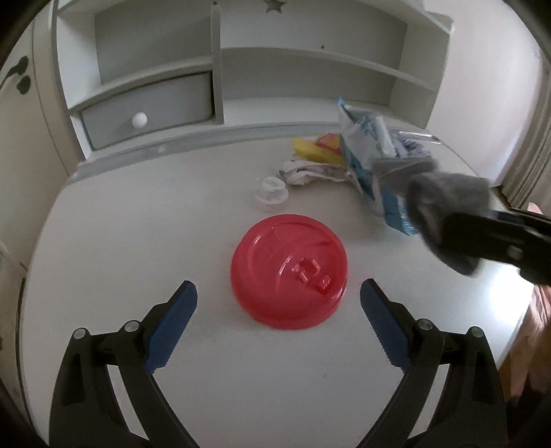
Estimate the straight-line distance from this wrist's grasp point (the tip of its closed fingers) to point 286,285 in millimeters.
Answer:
10

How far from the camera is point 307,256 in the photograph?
0.444 feet

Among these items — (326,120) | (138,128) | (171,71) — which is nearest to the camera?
(171,71)

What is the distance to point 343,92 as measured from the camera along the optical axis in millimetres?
439

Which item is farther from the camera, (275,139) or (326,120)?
(326,120)

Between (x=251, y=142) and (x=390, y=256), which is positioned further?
(x=251, y=142)

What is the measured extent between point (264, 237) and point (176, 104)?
267 mm

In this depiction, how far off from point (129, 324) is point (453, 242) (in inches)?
5.58

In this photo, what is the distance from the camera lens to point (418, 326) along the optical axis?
62 mm

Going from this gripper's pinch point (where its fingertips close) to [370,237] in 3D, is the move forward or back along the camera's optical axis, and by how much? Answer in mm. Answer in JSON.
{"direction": "forward", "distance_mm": 44}

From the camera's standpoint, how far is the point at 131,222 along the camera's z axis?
0.546ft

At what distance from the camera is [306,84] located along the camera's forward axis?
1.332ft

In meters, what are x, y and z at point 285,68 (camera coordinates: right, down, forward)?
(0.020, -0.333, 0.366)

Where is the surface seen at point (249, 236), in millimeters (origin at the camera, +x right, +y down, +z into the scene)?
(-18, 9, 140)

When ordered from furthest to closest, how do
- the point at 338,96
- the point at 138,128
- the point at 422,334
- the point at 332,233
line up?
the point at 338,96 → the point at 138,128 → the point at 332,233 → the point at 422,334

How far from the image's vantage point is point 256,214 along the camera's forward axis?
0.183 m

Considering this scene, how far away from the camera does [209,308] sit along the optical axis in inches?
5.01

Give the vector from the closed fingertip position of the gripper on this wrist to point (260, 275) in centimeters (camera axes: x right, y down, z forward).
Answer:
(-1.0, -0.3, -0.4)

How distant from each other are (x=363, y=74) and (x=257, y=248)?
53.1 centimetres

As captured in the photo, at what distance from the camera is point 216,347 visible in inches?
4.36

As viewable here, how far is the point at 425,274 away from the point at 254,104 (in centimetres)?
39.5

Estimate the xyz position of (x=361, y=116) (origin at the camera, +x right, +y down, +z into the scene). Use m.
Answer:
(0.087, -0.110, 0.186)

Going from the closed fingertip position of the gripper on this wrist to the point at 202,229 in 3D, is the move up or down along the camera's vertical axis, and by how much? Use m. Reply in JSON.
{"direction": "up", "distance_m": 0.030}

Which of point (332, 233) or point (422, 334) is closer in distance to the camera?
point (422, 334)

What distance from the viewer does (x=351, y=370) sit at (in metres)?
0.104

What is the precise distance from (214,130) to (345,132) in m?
0.192

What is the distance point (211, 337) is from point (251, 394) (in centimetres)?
4.4
